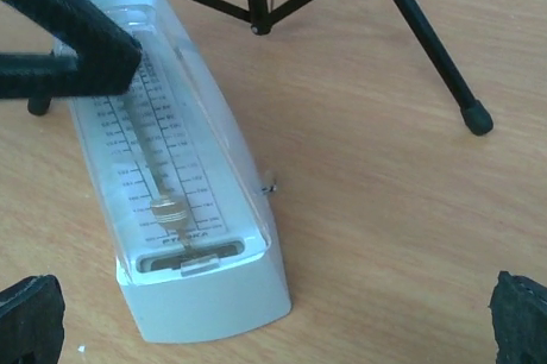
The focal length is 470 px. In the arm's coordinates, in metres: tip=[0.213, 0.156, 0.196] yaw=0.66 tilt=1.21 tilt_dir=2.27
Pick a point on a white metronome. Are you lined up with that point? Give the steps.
White metronome: at (176, 180)
Where the gripper would land if lowered vertically: below the image
Offset right in the image ≈ -0.051 m
Offset up in the image ≈ 0.086 m
Image right, in the arm's axes = (cos(yaw), sin(yaw)) = (cos(0.66), sin(0.66)) = (0.790, 0.613)
Image up, in the arm's axes = (-sin(yaw), cos(yaw)) = (-0.613, 0.790)
Move = offset right * image right + offset up * image up = -0.051 * (0.790, 0.613) + 0.086 * (-0.613, 0.790) = (-0.093, 0.037) m
Target = tip + move = (0.213, 0.156) + (-0.093, 0.037) = (0.120, 0.193) m
Length of the move = sqrt((-0.093)^2 + 0.037^2) = 0.100 m
Lined up (within 0.02 m)? 0.100 >= 0.02, so no
